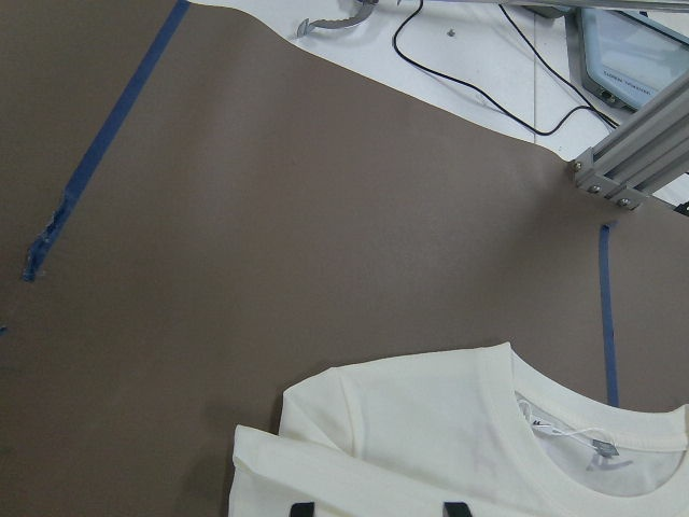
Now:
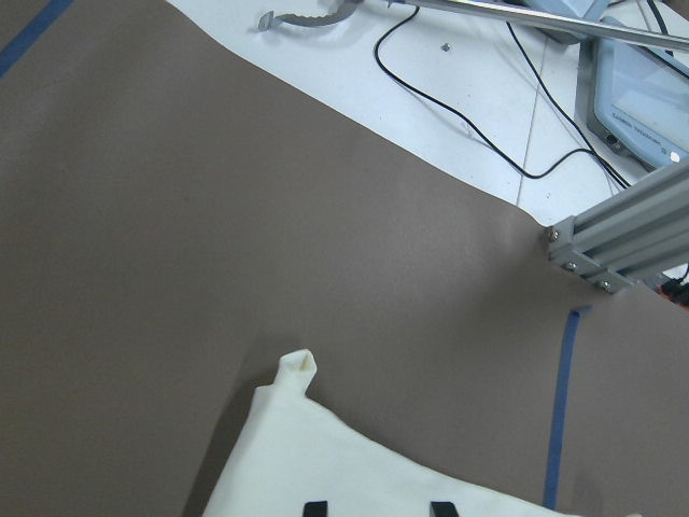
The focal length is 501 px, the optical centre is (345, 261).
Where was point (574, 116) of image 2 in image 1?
[570, 79]
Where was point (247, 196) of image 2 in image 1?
[336, 157]
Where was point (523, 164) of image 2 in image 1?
[534, 124]
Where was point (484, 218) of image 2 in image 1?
[519, 158]
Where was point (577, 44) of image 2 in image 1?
[562, 17]
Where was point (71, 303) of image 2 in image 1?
[231, 244]
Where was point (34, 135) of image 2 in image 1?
[176, 125]
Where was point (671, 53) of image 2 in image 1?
[645, 14]
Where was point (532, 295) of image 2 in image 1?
[568, 216]
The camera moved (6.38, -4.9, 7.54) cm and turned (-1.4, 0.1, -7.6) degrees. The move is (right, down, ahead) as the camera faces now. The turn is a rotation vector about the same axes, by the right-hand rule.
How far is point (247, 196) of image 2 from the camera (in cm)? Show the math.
Same point in image 1: (336, 157)
Lens distortion: small
Without the rotation = (336, 157) rotated by (1.4, -0.1, 7.6) degrees = (350, 144)
Disparity in x = 350 - 247 = 103 px
Pixels from centre = 350 - 345 = 5 px
Depth = (focal length × move right - pixels from centre × move ahead) / disparity = (501 × 6.38 - 5 × 7.54) / 103 = (3196.38 - 37.7) / 103 = 3158.68 / 103 = 30.7 cm
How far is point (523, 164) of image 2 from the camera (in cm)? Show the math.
Same point in image 1: (534, 124)
Lens distortion: small
Without the rotation = (534, 124) rotated by (1.4, -0.1, 7.6) degrees = (552, 137)
Disparity in x = 552 - 523 = 29 px
Pixels from centre = 552 - 345 = 207 px
Depth = (focal length × move right - pixels from centre × move ahead) / disparity = (501 × 6.38 - 207 × 7.54) / 29 = (3196.38 - 1560.78) / 29 = 1635.6 / 29 = 56.4 cm
